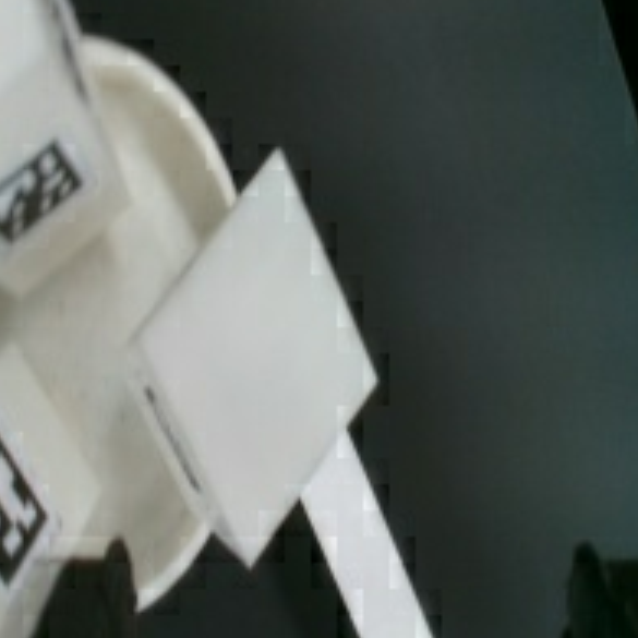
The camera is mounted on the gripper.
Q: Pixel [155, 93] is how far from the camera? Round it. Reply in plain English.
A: Pixel [155, 93] appears at a camera distance of 0.16 m.
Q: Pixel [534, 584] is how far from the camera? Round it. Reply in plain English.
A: Pixel [534, 584] appears at a camera distance of 0.23 m.
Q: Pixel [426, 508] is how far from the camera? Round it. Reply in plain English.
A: Pixel [426, 508] appears at a camera distance of 0.22 m.
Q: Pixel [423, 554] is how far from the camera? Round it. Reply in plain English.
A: Pixel [423, 554] appears at a camera distance of 0.22 m.
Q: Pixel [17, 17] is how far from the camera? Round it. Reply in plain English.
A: Pixel [17, 17] appears at a camera distance of 0.09 m.
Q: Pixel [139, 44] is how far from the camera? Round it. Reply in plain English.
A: Pixel [139, 44] appears at a camera distance of 0.18 m.
